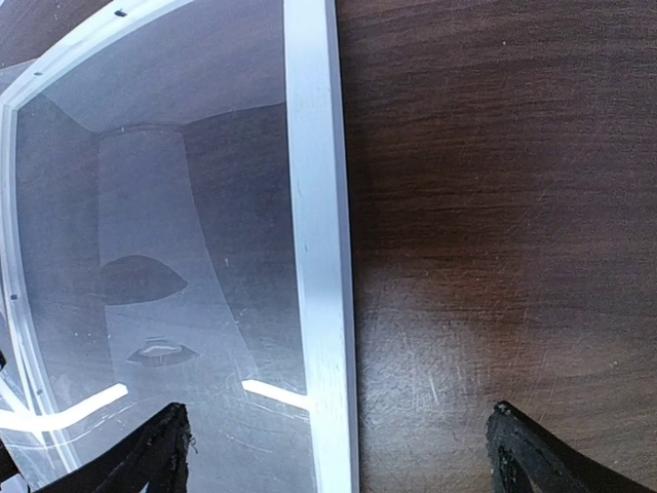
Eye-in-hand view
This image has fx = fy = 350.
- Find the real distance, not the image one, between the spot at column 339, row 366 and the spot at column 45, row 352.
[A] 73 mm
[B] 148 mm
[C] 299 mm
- C
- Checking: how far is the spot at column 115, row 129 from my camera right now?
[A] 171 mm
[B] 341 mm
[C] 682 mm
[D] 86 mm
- A
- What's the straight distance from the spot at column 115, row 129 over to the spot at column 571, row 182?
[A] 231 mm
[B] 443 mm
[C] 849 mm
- A
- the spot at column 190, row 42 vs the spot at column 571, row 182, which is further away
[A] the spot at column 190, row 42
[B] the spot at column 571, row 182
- A
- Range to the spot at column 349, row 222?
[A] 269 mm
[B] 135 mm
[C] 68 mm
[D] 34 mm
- B
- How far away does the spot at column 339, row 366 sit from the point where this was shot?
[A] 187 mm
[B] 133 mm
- B
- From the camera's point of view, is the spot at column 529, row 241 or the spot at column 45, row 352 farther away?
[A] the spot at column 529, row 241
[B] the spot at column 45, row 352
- B
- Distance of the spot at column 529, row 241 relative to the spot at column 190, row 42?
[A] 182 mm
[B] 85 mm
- A
